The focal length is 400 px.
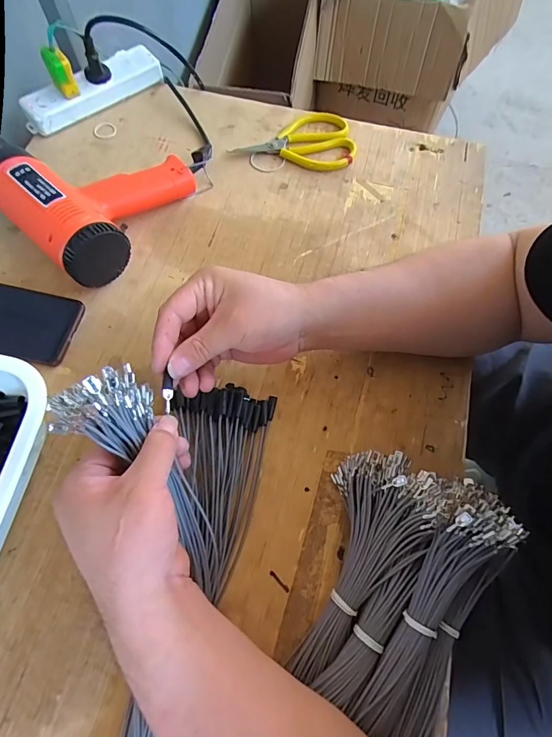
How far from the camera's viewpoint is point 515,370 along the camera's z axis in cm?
48.5

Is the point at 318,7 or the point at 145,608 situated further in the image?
the point at 318,7

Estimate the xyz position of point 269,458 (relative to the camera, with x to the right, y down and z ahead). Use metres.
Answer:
(-0.006, 0.086, 0.380)

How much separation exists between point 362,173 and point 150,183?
0.888ft

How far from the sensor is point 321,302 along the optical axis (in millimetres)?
332

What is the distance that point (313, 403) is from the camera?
402 millimetres

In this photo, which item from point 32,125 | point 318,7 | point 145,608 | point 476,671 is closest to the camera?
point 145,608

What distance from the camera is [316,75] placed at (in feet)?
3.888

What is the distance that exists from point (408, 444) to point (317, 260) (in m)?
0.230

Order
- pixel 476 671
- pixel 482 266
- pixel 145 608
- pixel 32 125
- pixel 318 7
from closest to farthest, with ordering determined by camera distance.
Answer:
pixel 145 608, pixel 482 266, pixel 476 671, pixel 32 125, pixel 318 7

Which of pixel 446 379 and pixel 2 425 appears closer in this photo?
pixel 2 425

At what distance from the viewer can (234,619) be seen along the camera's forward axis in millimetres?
330

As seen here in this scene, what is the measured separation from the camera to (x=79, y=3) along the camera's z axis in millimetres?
661

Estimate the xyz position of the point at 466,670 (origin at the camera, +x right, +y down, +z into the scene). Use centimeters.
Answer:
(19.4, 30.7, 40.2)

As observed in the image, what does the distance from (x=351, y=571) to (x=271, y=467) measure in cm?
11.1

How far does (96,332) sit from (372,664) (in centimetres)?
39.1

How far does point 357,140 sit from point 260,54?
918 millimetres

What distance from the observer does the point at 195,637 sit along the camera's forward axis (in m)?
0.238

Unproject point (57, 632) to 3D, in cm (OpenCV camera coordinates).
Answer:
(-17.8, 21.5, 32.3)

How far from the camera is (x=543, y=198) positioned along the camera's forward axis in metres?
1.453

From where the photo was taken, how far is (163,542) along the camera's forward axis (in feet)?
0.811

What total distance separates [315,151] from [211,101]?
17.0 centimetres

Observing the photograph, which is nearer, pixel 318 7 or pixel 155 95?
pixel 155 95
